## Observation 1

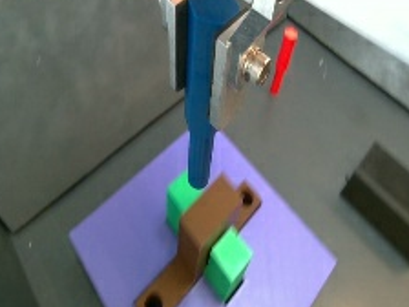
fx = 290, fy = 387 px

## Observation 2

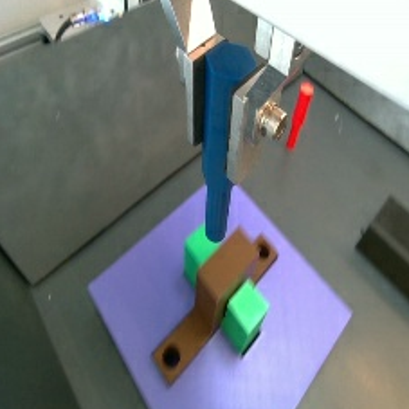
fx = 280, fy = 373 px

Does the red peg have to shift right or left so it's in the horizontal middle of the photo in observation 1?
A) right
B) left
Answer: B
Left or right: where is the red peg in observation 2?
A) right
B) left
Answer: A
